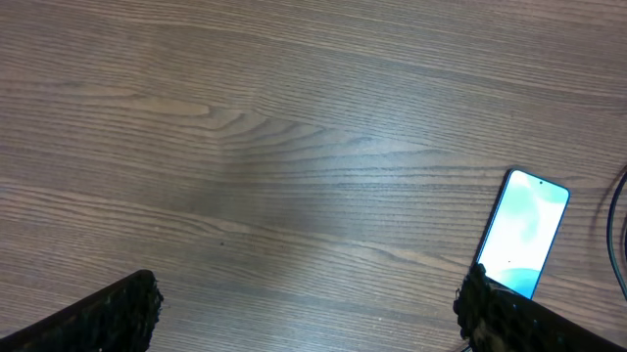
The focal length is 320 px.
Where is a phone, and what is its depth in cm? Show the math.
Pixel: (530, 208)
Endpoints: (489, 221), (551, 244)
Size in pixels = √((551 − 489)² + (244 − 221)²) = 66 px
Physical size ≈ 7.8 cm
Distance = focal length × physical size ÷ size in pixels = 320 × 7.8 ÷ 66 = 37.8 cm
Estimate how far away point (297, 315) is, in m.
0.36
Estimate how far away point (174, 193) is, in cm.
35.7
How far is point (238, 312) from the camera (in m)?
0.36
